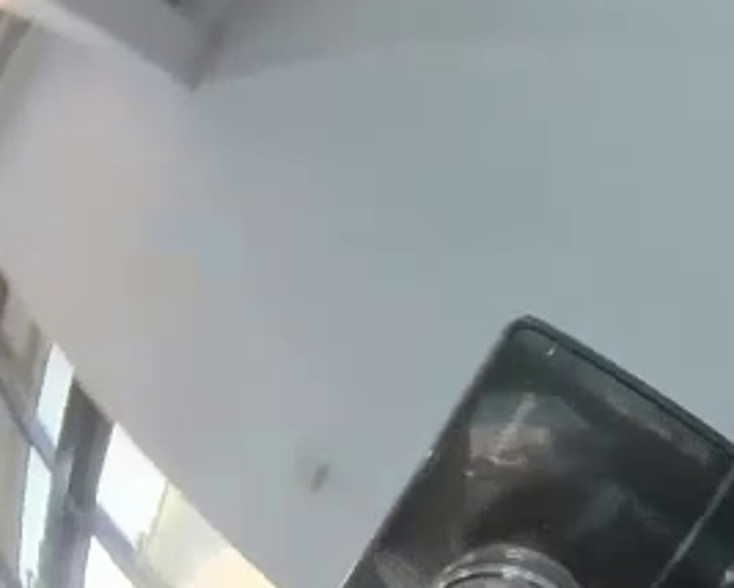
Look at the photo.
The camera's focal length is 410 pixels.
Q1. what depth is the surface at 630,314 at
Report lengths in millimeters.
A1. Looks like 777 millimetres.

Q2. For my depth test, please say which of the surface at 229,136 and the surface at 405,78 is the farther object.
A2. I'd go with the surface at 229,136.

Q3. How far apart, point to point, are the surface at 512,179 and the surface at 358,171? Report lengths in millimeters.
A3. Estimated: 402 millimetres.

